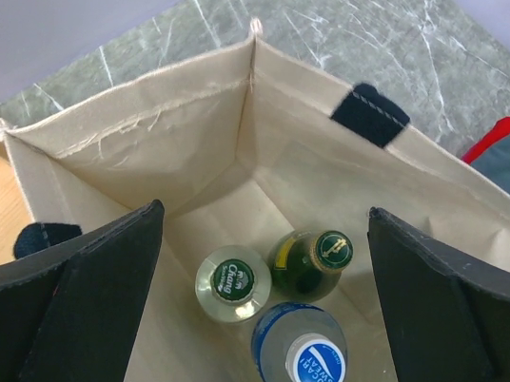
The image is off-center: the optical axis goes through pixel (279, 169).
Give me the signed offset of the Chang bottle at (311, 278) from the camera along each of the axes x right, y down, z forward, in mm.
(25, 86, 292)
